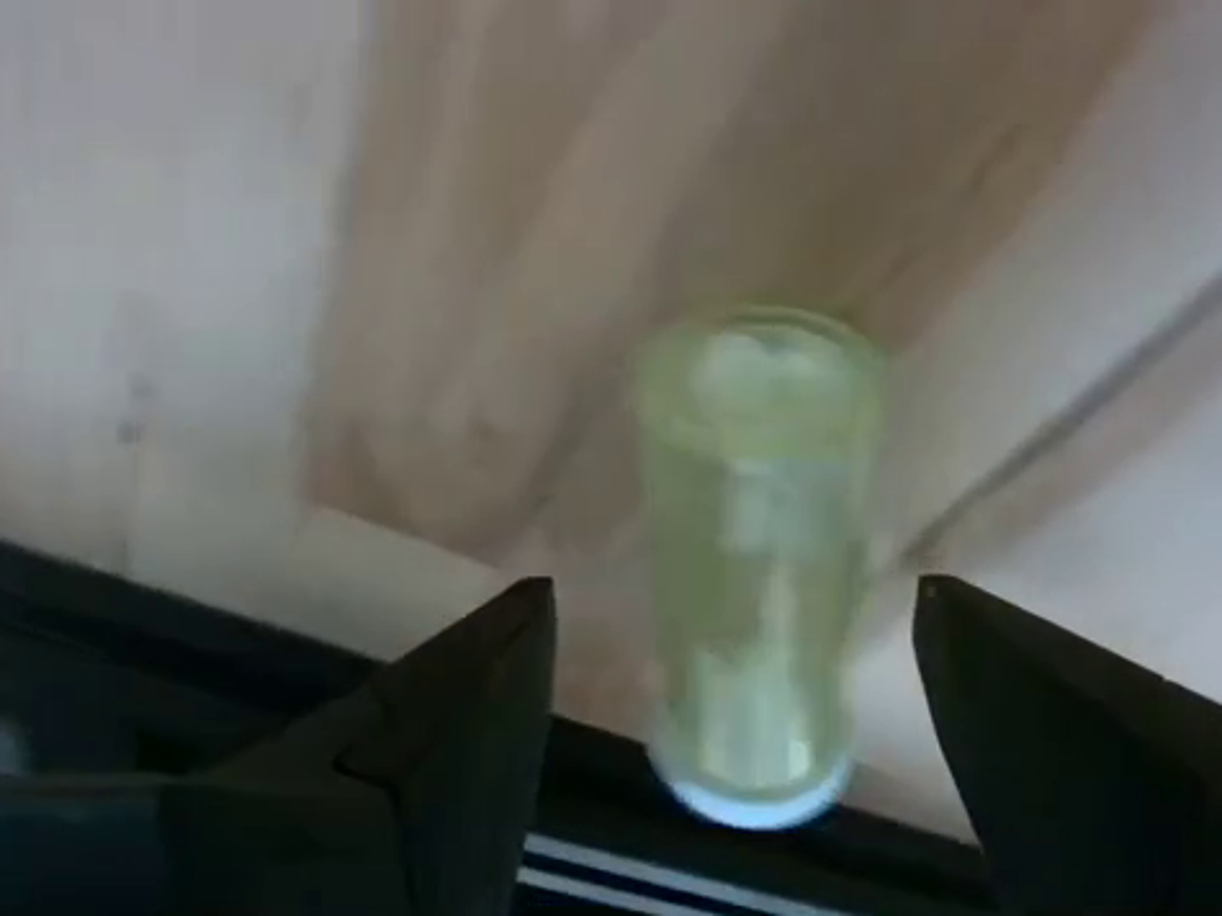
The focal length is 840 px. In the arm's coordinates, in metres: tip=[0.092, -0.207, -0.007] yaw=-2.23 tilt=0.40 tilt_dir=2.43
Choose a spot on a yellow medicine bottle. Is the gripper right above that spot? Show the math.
Yellow medicine bottle: pixel (755, 554)
Where the gripper would land: (736, 616)
Error right in the picture ≈ 0.001 m
Error up in the picture ≈ 0.013 m
Picture right, in the arm's axes = (cos(yaw), sin(yaw)) = (cos(-2.23), sin(-2.23)) = (-0.612, -0.790)
Picture up, in the arm's axes = (-sin(yaw), cos(yaw)) = (0.790, -0.612)
Move = error right × picture right + error up × picture up = 0.001 × (-0.612, -0.790) + 0.013 × (0.790, -0.612) = (0.010, -0.009) m
Goal = tip + move = (0.092, -0.207) + (0.010, -0.009) = (0.102, -0.216) m
Distance to move = √(0.010² + (-0.009)²) = 0.013 m
Lined up (within 0.02 m)? 0.013 < 0.02, so yes
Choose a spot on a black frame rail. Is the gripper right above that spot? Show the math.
Black frame rail: pixel (137, 747)
Where the gripper would land: (736, 616)
Error right in the picture ≈ -0.081 m
Error up in the picture ≈ -0.016 m
Picture right, in the arm's axes = (cos(yaw), sin(yaw)) = (cos(-2.23), sin(-2.23)) = (-0.612, -0.790)
Picture up, in the arm's axes = (-sin(yaw), cos(yaw)) = (0.790, -0.612)
Move = error right × picture right + error up × picture up = -0.081 × (-0.612, -0.790) + (-0.016) × (0.790, -0.612) = (0.037, 0.074) m
Goal = tip + move = (0.092, -0.207) + (0.037, 0.074) = (0.129, -0.133) m
Distance to move = √(0.037² + 0.074²) = 0.083 m
Lined up (within 0.02 m)? 0.083 ≥ 0.02, so no
